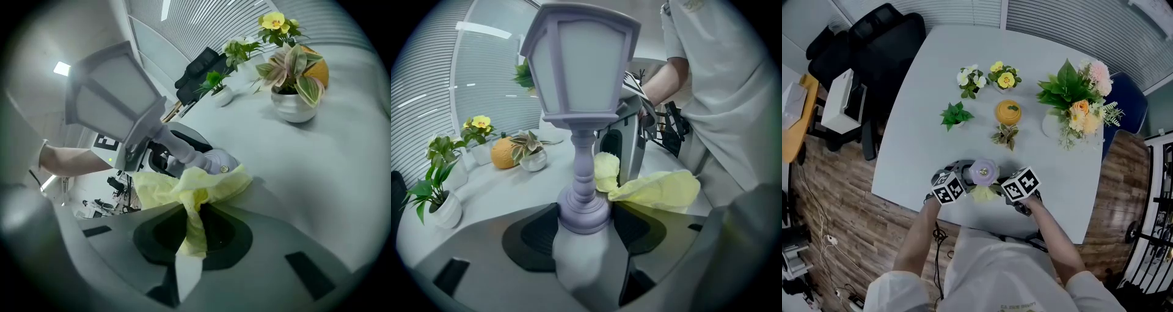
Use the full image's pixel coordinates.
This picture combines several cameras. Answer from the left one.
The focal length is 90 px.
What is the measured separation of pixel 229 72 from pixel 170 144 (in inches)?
33.85

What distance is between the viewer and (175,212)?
0.07 metres

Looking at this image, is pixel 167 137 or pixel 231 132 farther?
pixel 231 132

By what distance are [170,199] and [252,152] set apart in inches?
4.61

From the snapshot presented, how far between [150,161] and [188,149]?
82mm

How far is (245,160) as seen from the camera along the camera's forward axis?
0.11m

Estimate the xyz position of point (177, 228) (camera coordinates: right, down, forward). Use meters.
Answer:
(-0.016, 0.069, 0.072)

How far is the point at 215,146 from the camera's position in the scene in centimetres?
16.8

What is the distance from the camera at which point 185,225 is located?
0.282ft

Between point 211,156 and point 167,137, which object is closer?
point 167,137

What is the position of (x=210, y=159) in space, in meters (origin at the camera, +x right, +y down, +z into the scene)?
(0.020, 0.006, 0.113)

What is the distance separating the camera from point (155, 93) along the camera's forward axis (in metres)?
0.06

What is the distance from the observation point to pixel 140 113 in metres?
0.05

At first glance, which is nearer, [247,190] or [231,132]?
[247,190]

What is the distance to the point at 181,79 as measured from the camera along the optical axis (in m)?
1.21

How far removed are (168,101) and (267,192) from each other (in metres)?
1.86

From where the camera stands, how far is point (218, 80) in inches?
7.35
